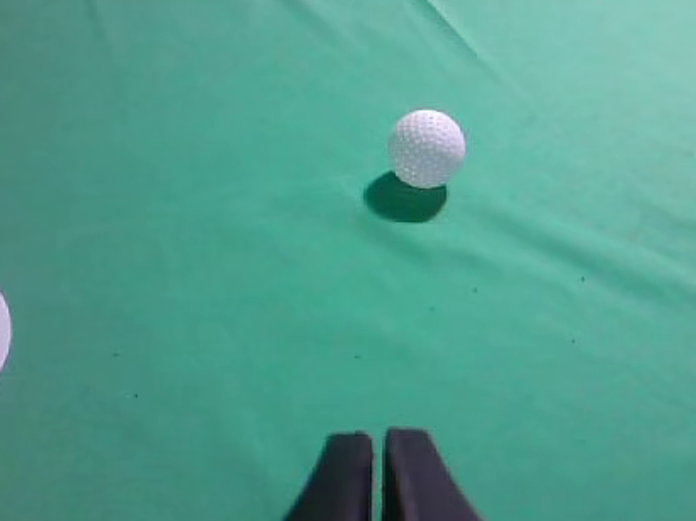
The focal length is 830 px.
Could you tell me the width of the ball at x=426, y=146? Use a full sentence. The width across the ball at x=426, y=146 works out to 1.5 in.
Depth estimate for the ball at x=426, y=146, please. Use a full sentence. Looking through the camera, the ball at x=426, y=146 is about 16.2 in away.
